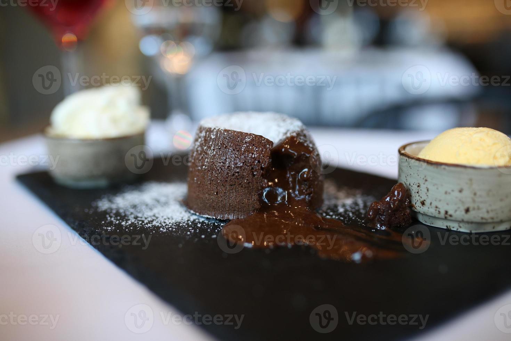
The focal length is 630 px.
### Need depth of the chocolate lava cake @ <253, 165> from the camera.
0.333 m.

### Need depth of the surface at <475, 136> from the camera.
0.314 m.

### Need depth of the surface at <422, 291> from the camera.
0.263 m.

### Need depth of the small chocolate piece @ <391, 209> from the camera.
0.318 m.

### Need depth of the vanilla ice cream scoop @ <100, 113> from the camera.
0.412 m.

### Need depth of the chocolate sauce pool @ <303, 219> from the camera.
0.324 m.

